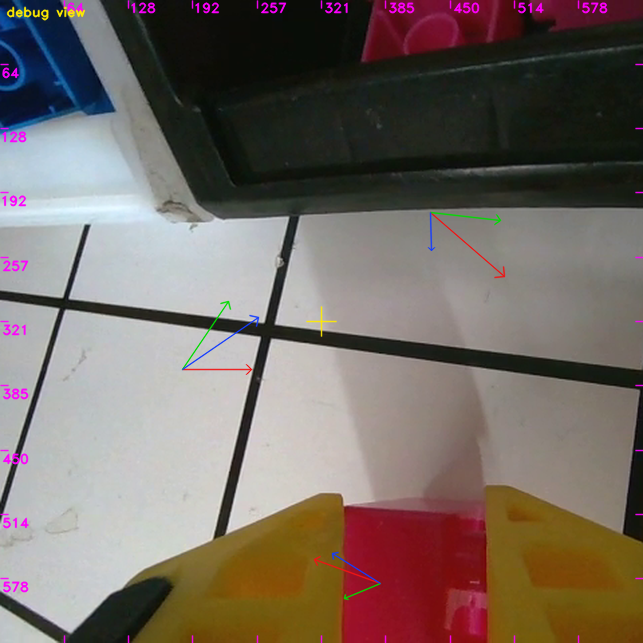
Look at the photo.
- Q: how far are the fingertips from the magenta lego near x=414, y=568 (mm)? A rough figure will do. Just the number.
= 10
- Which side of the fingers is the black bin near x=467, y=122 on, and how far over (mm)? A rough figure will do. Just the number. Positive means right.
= +10
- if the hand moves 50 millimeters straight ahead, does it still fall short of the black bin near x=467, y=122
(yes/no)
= No
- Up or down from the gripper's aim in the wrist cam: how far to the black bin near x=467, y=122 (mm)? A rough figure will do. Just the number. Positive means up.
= +63
